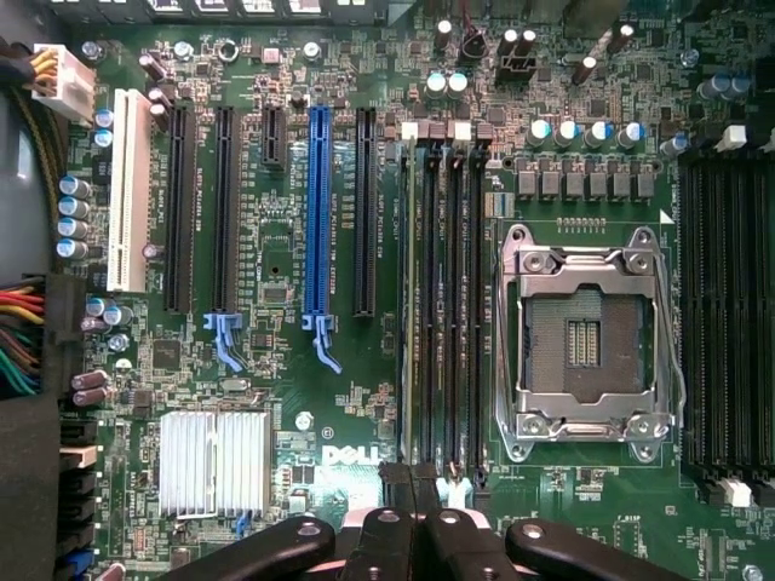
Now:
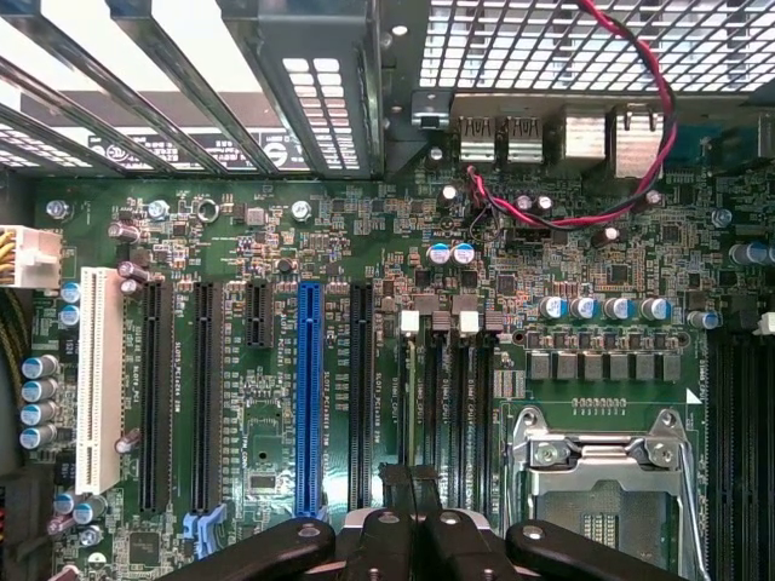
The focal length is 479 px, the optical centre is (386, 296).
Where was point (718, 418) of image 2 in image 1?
[688, 232]
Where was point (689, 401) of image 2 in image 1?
[663, 221]
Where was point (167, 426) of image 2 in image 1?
[189, 242]
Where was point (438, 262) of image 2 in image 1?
[435, 89]
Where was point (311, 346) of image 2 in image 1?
[321, 164]
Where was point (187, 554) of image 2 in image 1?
[205, 361]
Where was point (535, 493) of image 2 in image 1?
[524, 294]
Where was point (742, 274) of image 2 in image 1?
[709, 108]
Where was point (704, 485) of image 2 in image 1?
[677, 297]
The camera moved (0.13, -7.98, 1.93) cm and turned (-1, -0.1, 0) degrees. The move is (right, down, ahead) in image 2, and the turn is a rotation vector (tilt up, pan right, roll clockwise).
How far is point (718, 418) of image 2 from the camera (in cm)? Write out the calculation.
Same point in image 1: (688, 232)
Lens distortion: small
With the camera's turn undone = (688, 232) rotated by (1, 0.1, 0) degrees = (690, 223)
Shift in y = 223 - 418 = -195 px
Pixels from centre = 223 - 296 = -73 px
Depth = (focal length * move down - pixels from centre * move ahead) / shift = (479 * (-7.98) - (-73) * 1.93) / (-195) = (-3822.42 - (-140.89)) / (-195) = -3681.53 / (-195) = 18.9 cm
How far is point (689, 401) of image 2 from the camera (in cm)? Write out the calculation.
Same point in image 1: (663, 221)
Lens distortion: small
With the camera's turn undone = (663, 221) rotated by (1, 0.1, 0) degrees = (665, 212)
Shift in y = 212 - 401 = -189 px
Pixels from centre = 212 - 296 = -84 px
Depth = (focal length * move down - pixels from centre * move ahead) / shift = (479 * (-7.98) - (-84) * 1.93) / (-189) = (-3822.42 - (-162.12)) / (-189) = -3660.3 / (-189) = 19.4 cm
